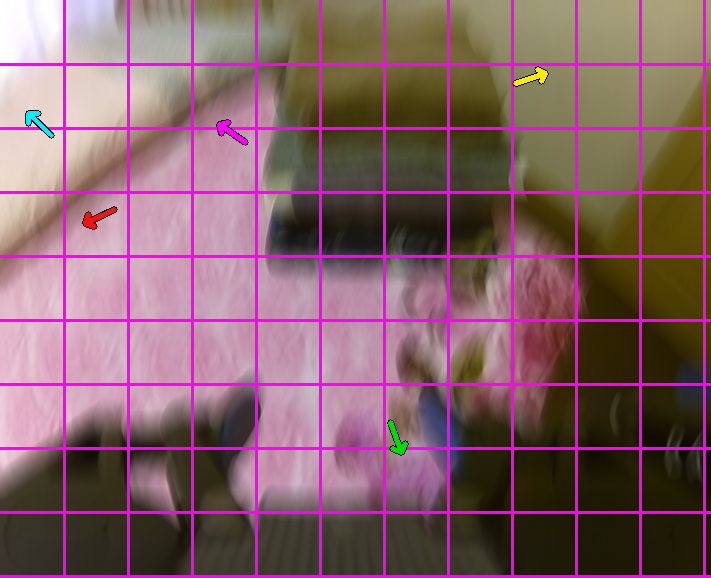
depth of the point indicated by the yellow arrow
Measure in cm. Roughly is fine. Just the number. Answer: 114
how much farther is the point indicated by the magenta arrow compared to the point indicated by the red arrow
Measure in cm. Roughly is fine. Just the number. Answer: 14
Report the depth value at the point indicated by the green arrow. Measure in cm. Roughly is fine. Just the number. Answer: 44
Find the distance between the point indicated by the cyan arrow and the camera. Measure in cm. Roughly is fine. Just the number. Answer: 63
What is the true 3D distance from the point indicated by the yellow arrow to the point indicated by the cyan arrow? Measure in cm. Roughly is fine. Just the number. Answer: 152
